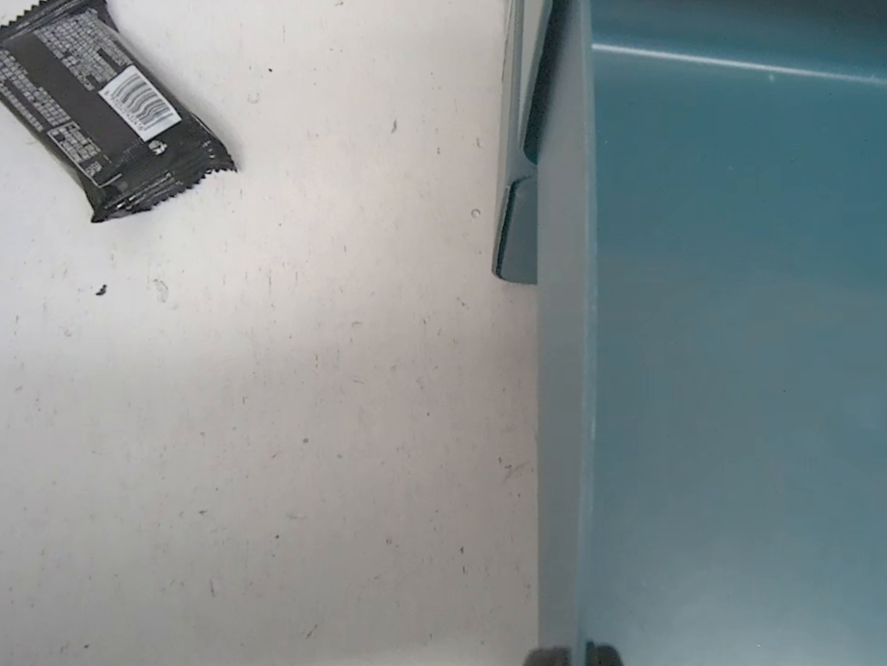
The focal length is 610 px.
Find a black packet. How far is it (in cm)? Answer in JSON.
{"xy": [55, 62], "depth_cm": 21.6}
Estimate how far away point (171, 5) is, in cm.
24.7
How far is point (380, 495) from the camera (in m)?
0.207
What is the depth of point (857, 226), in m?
0.172
